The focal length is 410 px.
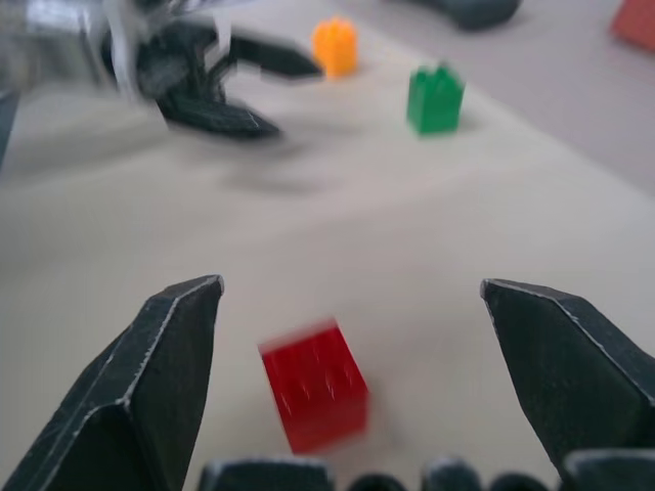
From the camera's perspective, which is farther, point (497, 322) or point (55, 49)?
point (55, 49)

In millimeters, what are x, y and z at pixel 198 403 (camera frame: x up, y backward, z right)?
(-31, -78, -24)

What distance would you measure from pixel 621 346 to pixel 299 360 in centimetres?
10.3

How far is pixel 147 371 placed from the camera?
2.41 inches

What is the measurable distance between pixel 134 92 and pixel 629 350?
28.7 centimetres

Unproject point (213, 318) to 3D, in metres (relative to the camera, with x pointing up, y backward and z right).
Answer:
(-0.017, -0.093, -0.025)

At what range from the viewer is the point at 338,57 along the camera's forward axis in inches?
14.75

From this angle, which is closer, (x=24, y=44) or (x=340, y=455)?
(x=340, y=455)

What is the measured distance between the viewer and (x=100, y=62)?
0.892 ft

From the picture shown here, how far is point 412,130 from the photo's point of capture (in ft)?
1.046

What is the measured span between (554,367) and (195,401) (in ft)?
0.222

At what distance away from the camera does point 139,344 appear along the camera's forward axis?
65 mm

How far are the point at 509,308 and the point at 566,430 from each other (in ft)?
0.088

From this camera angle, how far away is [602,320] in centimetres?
7.0

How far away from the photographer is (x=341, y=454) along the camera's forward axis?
154 millimetres

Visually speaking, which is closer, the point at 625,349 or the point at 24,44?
the point at 625,349

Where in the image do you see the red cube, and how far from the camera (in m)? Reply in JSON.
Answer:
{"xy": [315, 397], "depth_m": 0.137}

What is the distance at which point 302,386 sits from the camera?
140mm
